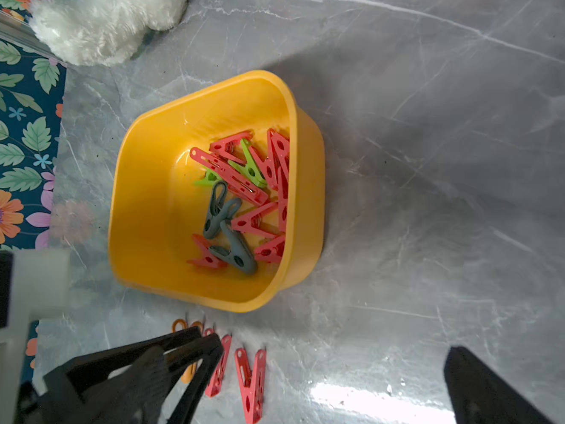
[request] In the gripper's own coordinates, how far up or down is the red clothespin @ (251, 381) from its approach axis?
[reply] 16.5 cm down.
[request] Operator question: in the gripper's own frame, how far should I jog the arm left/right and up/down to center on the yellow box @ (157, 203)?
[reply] Aligning the claw with the yellow box @ (157, 203) in the gripper's own frame takes 16.8 cm left and 6.5 cm down.
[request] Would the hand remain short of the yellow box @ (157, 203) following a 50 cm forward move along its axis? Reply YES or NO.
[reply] NO
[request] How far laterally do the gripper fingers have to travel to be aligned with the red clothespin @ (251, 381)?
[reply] 4.5 cm left to line up with the red clothespin @ (251, 381).
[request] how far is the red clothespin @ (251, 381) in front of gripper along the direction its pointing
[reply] The red clothespin @ (251, 381) is 10.1 cm ahead.
